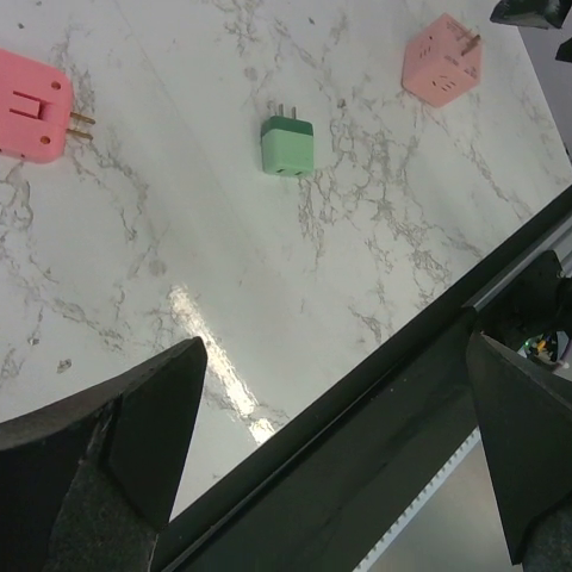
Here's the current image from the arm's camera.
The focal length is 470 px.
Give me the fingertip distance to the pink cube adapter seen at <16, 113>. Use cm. 28.9
